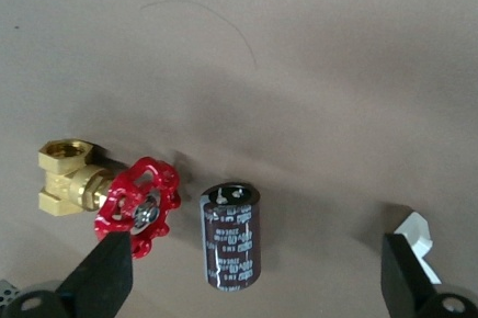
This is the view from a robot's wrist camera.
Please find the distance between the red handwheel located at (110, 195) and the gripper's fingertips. 7.4 centimeters
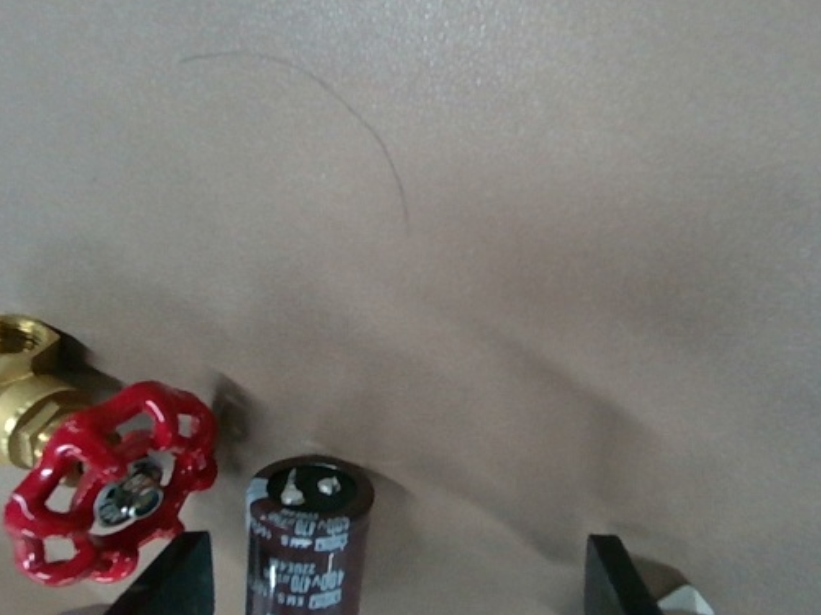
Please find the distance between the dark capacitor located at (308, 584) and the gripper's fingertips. 2.8 centimeters
